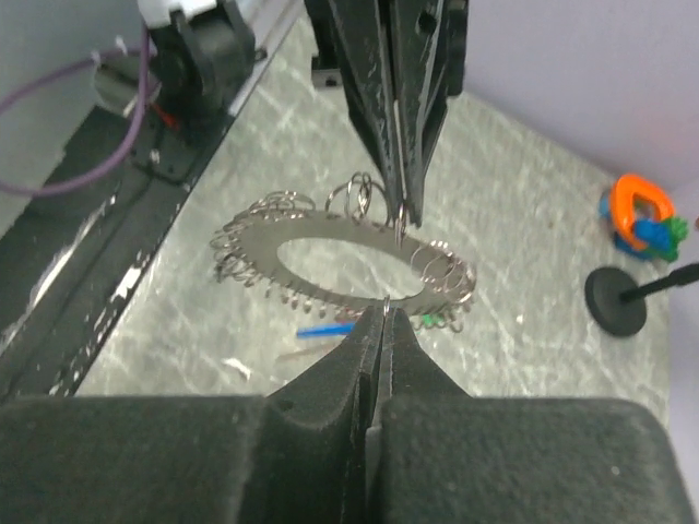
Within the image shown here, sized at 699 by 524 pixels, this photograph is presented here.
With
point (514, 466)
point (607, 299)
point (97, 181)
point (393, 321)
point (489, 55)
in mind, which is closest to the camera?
point (514, 466)

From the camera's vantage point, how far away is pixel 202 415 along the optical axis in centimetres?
3.4

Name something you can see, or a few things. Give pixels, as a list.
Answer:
- keyring (249,234)

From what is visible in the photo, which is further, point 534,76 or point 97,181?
point 534,76

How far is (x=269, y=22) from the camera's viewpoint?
65.8 cm

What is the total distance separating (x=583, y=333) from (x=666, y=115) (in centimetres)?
37.4

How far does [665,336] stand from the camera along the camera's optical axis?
0.686 meters

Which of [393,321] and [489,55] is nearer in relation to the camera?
[393,321]

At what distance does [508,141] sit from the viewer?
0.727 meters

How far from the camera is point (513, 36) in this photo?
2.190ft

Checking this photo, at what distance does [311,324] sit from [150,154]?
0.252 metres

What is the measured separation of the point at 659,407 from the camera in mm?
634

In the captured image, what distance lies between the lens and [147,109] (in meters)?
0.546

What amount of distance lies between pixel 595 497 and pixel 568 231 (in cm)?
74.7

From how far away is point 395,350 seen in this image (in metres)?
0.104

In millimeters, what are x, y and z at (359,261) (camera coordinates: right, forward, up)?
(14, 575, 1)

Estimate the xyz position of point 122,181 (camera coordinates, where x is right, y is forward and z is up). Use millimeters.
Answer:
(-235, 522, 84)

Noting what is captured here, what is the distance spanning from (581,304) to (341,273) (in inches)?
14.26
